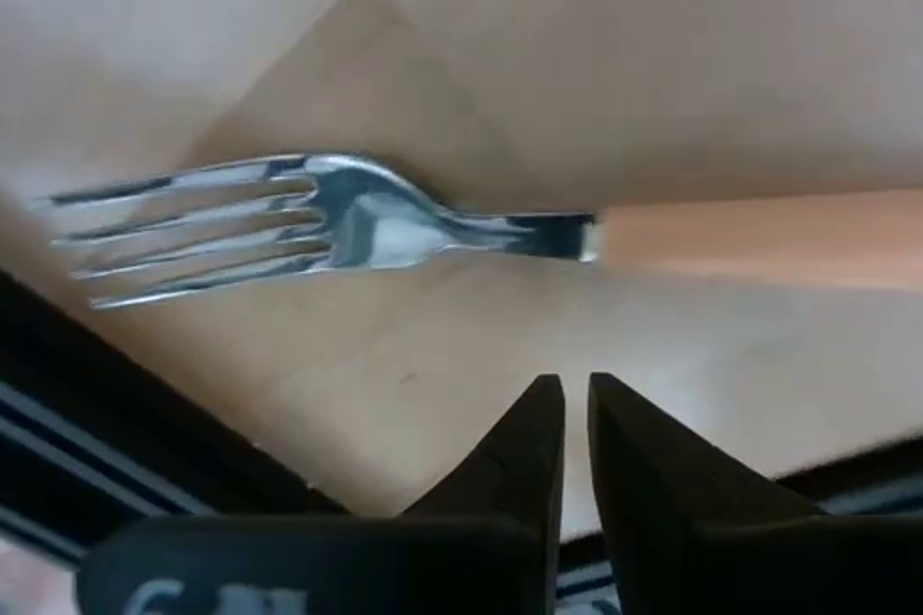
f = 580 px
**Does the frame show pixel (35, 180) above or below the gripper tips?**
above

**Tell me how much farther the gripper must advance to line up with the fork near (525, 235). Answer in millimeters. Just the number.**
13

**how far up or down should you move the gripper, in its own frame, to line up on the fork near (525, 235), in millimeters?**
29 up

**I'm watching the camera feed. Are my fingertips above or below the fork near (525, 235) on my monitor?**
below

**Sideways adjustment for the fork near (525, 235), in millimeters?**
8 to the left

